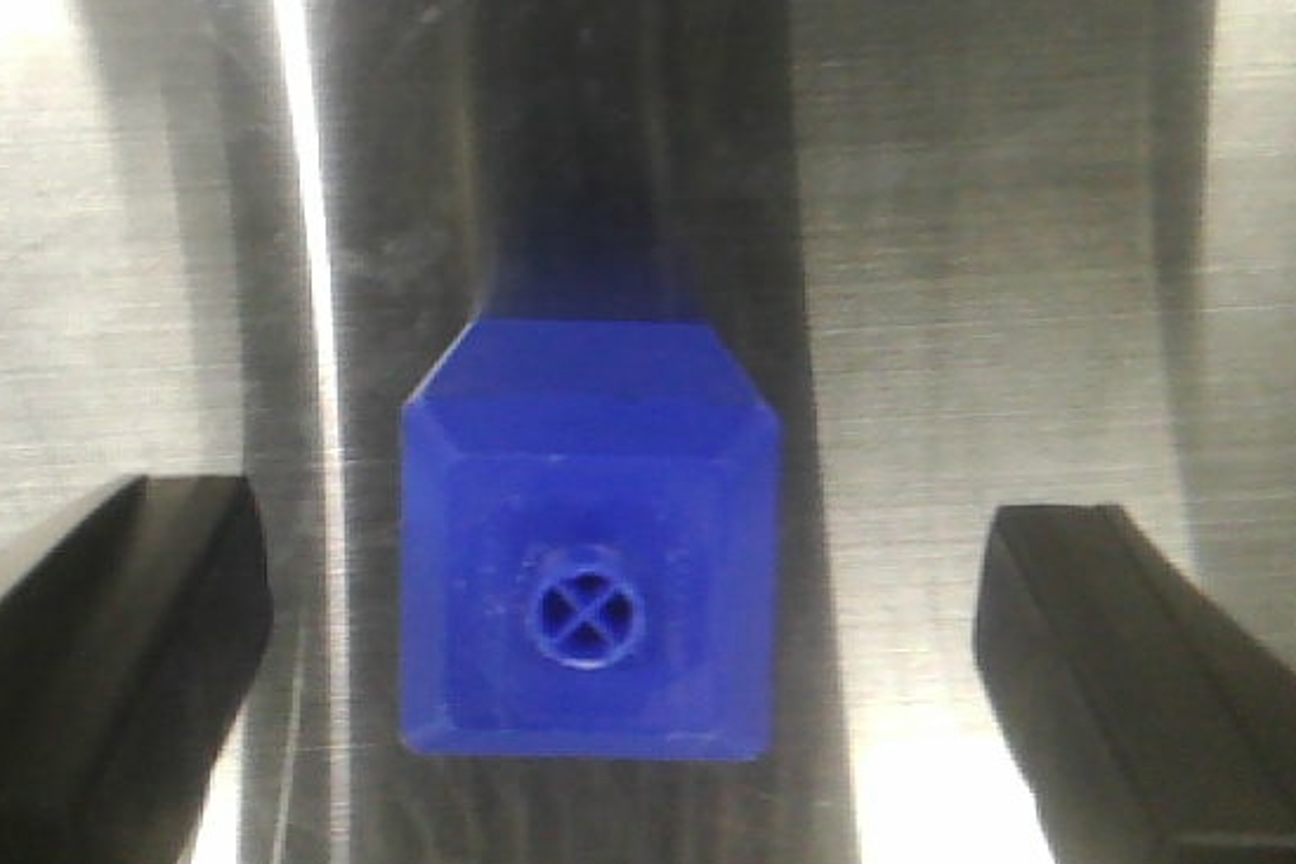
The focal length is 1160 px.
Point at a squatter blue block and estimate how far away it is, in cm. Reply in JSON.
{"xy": [591, 461], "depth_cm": 13.8}
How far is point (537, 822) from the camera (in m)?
0.22
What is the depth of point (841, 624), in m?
0.21
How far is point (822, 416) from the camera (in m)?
0.21
